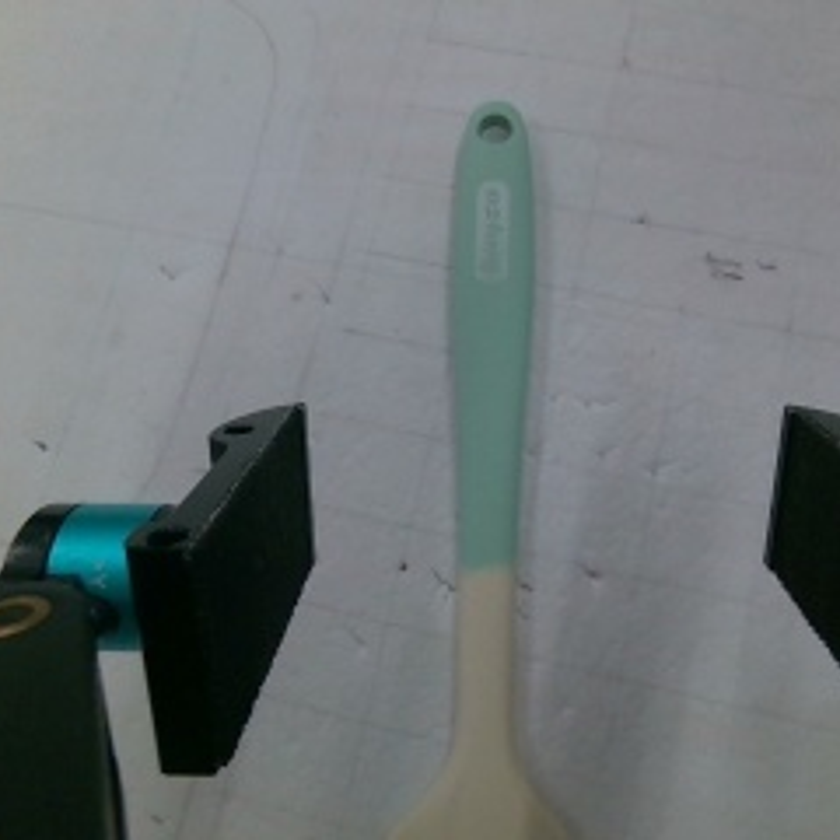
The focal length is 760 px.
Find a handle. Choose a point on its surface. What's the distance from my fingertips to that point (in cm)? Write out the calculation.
Where the fingertips would meet: at (537, 433), depth ~ 11.2 cm
Handle: at (491, 292), depth ~ 16.8 cm
Forward = object depth - fingertip depth = 16.8 - 11.2 = 5.6 cm
Right of the fingertips ~ -0.5 cm
Down from the fingertips ~ -3.0 cm
Straight-line distance = sqrt(forward**2 + right**2 + down**2) = sqrt(5.6**2 + (-0.5)**2 + (-3.0)**2) = 6.4 cm
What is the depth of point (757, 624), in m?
0.151
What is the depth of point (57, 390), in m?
0.171
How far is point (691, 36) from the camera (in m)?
0.184
